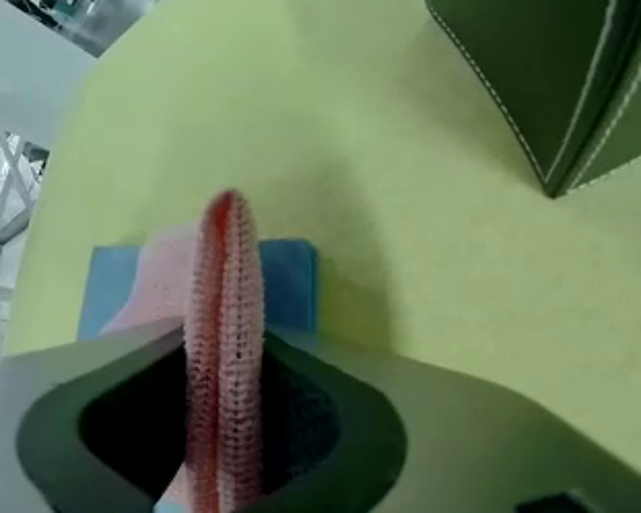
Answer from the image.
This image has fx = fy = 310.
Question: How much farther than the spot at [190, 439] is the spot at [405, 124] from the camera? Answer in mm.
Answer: 22 millimetres

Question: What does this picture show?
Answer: It shows a gripper with pink knitted fabric between its fingers, above a yellow-green tabletop with a flat blue item and a dark green stitched object on it.

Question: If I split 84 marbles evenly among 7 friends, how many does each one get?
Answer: Each friend gets 12 marbles.

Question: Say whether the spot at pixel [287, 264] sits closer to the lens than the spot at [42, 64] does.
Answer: Yep

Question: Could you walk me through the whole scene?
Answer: A gripper reaches in from the bottom of the view, with a folded piece of pink ribbed knit between its fingers and something flat and blue beneath it. They are over a pale yellow-green surface with a curved edge, and a dark green object with light stitching along its edges stands at the upper right. Past the edge on the left there are some pale, blurry things in the background.

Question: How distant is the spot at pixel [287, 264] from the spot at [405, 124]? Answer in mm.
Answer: 62 millimetres

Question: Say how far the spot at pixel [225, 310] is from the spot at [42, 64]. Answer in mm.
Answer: 866 millimetres

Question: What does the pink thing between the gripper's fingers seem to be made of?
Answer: It seems to be made of a knitted, ribbed fabric.

